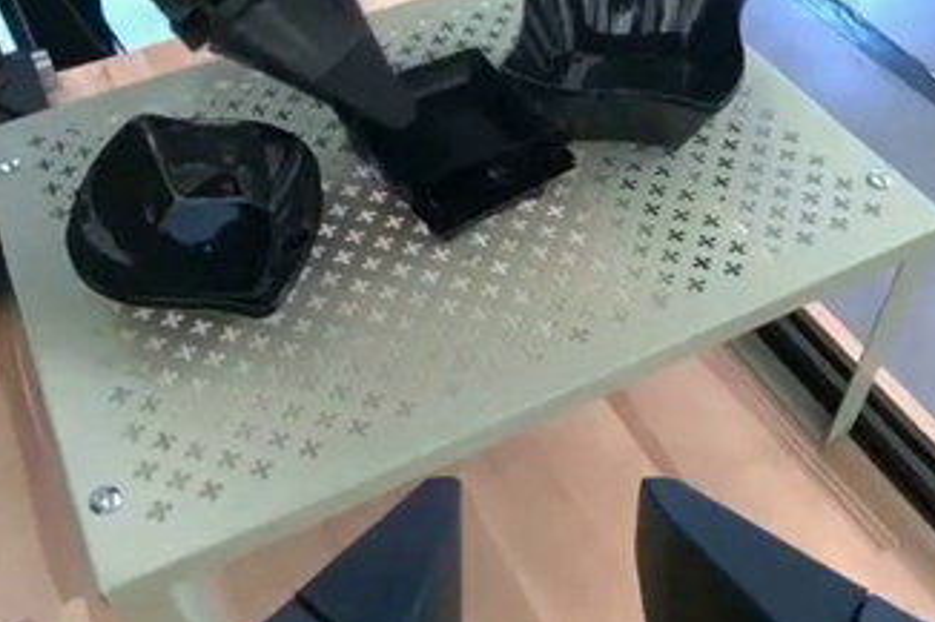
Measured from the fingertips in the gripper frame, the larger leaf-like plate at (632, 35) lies 0.053 m to the right, 0.044 m up and 0.308 m forward.
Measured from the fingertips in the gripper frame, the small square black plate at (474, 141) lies 0.011 m to the left, 0.008 m up and 0.259 m forward.
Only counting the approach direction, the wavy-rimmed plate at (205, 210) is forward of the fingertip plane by 0.226 m.
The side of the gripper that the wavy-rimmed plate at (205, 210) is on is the left.
